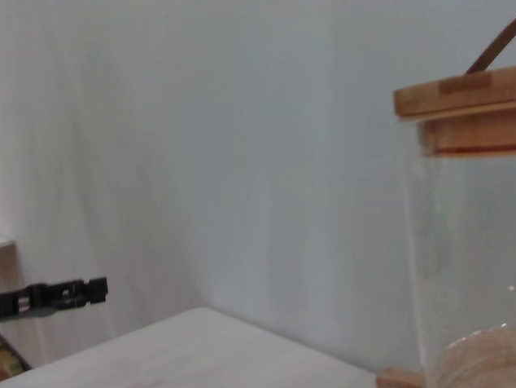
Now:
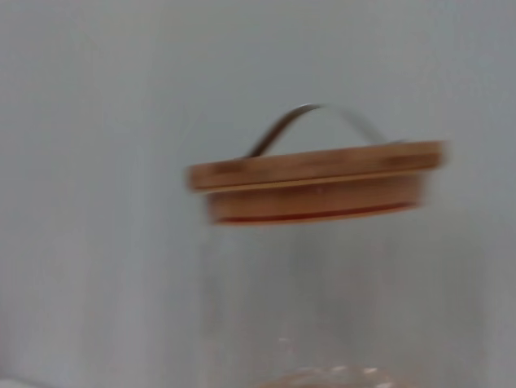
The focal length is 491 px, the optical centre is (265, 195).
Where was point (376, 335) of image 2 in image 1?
out of view
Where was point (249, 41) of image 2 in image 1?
out of view
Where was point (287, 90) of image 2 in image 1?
out of view
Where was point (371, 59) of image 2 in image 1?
out of view
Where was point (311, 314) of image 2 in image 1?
out of view
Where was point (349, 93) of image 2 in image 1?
out of view
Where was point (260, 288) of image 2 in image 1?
[484, 228]
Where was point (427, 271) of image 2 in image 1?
out of view
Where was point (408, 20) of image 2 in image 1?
out of view
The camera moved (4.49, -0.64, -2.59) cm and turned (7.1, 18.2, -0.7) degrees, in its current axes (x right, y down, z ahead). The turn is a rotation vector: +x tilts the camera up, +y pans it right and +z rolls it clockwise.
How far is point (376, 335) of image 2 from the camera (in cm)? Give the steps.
Same point in image 1: out of view, so can't triangulate
Depth by eye ≈ 38.8 cm
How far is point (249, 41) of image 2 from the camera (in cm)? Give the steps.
Same point in image 1: out of view, so can't triangulate
Depth by eye ≈ 43.1 cm
